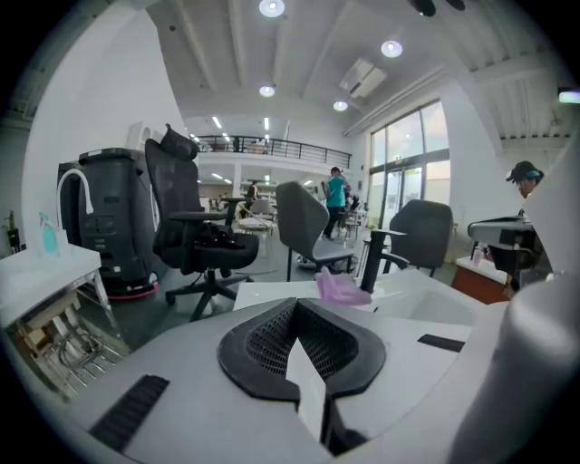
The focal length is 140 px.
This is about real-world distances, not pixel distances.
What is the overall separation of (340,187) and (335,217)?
63.5cm

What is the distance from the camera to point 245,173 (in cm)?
560.0

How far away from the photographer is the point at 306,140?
209.53 inches

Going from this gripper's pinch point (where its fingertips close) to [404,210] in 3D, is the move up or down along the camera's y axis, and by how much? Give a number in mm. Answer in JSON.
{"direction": "up", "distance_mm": 170}

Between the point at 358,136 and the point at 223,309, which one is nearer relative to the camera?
the point at 223,309

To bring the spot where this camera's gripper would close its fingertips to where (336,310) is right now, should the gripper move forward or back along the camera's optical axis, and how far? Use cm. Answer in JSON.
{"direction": "back", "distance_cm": 2.7}

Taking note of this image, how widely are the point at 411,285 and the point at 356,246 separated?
2453 mm

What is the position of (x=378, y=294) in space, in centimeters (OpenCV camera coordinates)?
(24.6, 18.8, 34.4)

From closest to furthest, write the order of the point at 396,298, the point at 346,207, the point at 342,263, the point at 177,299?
1. the point at 396,298
2. the point at 177,299
3. the point at 342,263
4. the point at 346,207

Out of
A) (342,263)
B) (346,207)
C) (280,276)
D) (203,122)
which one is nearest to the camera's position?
(280,276)

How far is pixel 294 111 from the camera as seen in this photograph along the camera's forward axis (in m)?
4.65

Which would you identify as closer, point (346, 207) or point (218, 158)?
point (346, 207)

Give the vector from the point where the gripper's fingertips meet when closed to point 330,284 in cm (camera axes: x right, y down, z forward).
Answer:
(8.2, 8.2, 21.2)

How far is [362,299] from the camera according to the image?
0.946ft

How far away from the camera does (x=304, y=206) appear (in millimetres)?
650

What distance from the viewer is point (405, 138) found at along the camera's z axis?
3081 mm

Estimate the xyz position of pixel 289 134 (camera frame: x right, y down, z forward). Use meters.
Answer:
(-0.195, -4.068, 5.160)

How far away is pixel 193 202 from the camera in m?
0.82

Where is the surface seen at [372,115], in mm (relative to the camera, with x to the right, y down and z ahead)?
(2829, -4118, 3666)

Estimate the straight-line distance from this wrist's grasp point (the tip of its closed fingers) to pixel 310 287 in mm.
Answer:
270

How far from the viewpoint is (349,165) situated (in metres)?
5.75

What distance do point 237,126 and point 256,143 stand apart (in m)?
1.12

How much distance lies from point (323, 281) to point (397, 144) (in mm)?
5398

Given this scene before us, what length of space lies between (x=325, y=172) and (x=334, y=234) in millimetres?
3425

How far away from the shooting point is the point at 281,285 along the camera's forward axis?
355 mm

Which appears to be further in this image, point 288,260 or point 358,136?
point 358,136

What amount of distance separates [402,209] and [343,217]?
2.18 meters
